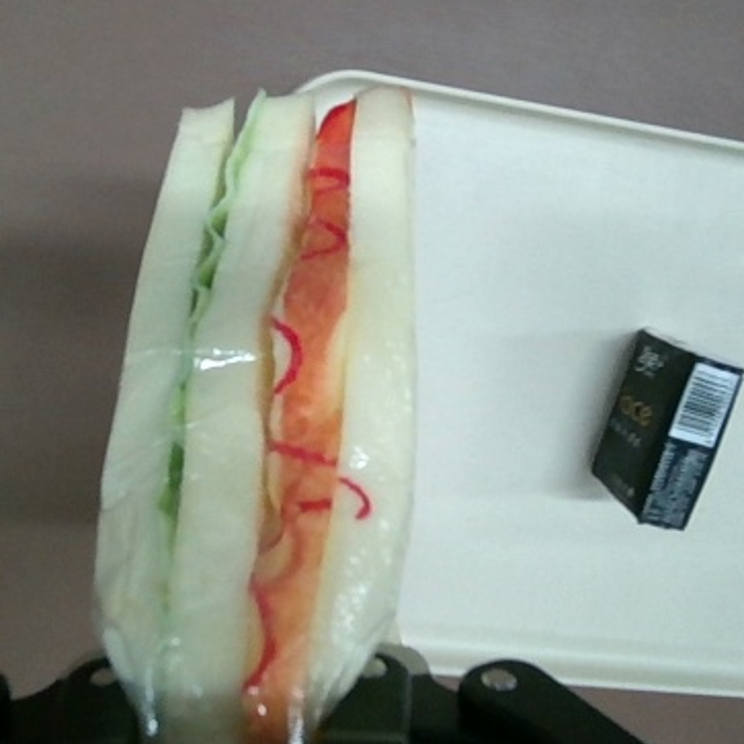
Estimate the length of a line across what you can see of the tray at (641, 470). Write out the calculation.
True span ~ 27.3 cm
Edges: (624, 688), (670, 132)
Span in the image = sqrt((670 - 624)**2 + (688 - 132)**2) = 558 px
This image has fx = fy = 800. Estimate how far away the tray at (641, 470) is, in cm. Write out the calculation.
Distance from the camera = focal length * true span / span in the image = 800 * 27.3 / 558 = 39.1 cm
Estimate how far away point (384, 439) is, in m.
0.129
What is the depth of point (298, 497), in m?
0.120
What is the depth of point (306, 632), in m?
0.112
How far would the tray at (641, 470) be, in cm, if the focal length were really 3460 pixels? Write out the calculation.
Distance from the camera = focal length * true span / span in the image = 3460 * 27.3 / 558 = 169.3 cm
